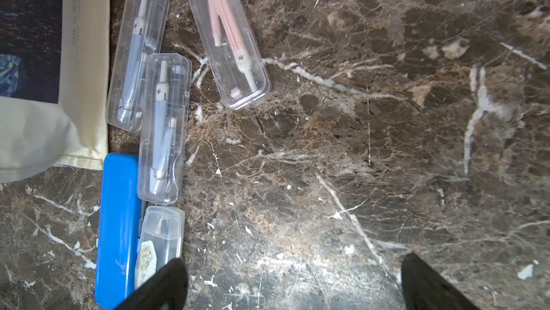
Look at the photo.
### The grey-blue compass case located at (135, 56) sideways from the fingers: how far? Report lengths in cm. Tell me briefly.
From here, 16.8 centimetres left.

### Should the end effector go left or right so it's aligned with the pink compass case located at (226, 28)? Tell me briefly.
Easy: left.

### would 7 centimetres of forward travel leave the gripper short of the pink compass case located at (226, 28)
Reply YES or NO.
YES

### How far must you still advance to be level with the grey-blue compass case located at (135, 56)? Report lengths in cm. Tell me briefly.
Roughly 18.1 centimetres ahead of the tips.

### Where is the grey-blue compass case located at (135, 56) vertically relative to where my hand is pointing, in the wrist camera image? Report lengths in cm. Tell me briefly.
6.0 centimetres up.

